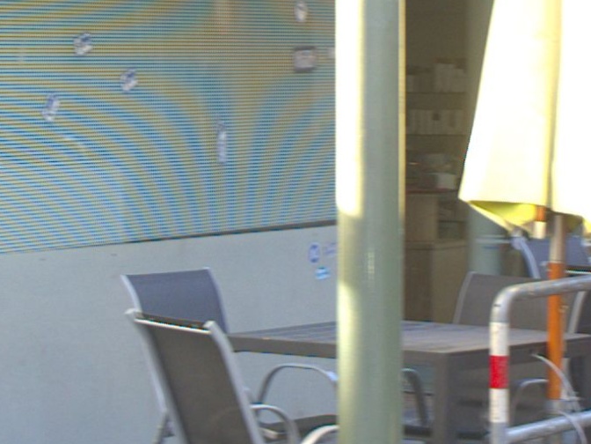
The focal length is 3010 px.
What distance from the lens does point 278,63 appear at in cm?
1226

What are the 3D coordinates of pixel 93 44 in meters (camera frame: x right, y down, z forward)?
(-0.73, -0.64, 10.96)

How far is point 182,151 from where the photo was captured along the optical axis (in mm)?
11605

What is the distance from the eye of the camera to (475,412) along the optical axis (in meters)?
10.4

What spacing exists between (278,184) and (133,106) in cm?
122

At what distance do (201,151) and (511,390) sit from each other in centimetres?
318

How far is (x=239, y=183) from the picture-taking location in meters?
12.0

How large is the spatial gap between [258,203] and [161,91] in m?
0.91

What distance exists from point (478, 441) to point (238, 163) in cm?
241

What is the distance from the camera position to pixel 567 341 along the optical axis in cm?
955

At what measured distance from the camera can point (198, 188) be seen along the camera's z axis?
1173 centimetres

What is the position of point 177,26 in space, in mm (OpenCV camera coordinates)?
(-452, -741, 11531)

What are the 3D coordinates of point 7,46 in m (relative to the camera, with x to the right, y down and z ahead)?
(-1.00, -0.61, 10.47)

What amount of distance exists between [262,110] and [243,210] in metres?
0.42

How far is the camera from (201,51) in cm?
1170

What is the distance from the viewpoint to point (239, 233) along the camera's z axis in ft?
39.6

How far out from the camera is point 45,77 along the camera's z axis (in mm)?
10689

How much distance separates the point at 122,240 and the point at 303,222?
61.8 inches
